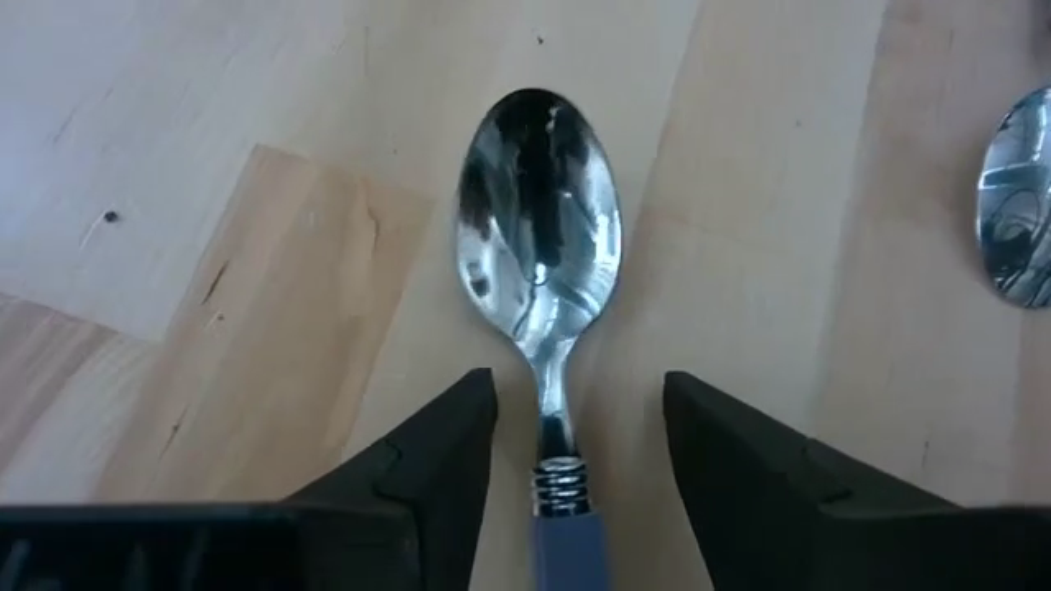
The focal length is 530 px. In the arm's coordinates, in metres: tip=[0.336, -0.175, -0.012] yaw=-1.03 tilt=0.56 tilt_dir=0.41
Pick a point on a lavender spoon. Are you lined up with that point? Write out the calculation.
Lavender spoon: pixel (541, 247)
Spot straight below the gripper: (578, 393)
Error right in the picture ≈ -0.010 m
Error up in the picture ≈ 0.027 m
Picture right, in the arm's axes = (cos(yaw), sin(yaw)) = (cos(-1.03), sin(-1.03)) = (0.515, -0.857)
Picture up, in the arm's axes = (-sin(yaw), cos(yaw)) = (0.857, 0.515)
Move = error right * picture right + error up * picture up = -0.010 * (0.515, -0.857) + 0.027 * (0.857, 0.515) = (0.018, 0.022) m
New position = tip + move = (0.336, -0.175) + (0.018, 0.022) = (0.354, -0.153) m
Distance to move = sqrt(0.018^2 + 0.022^2) = 0.028 m
Lined up (within 0.02 m)? 0.028 >= 0.02, so no
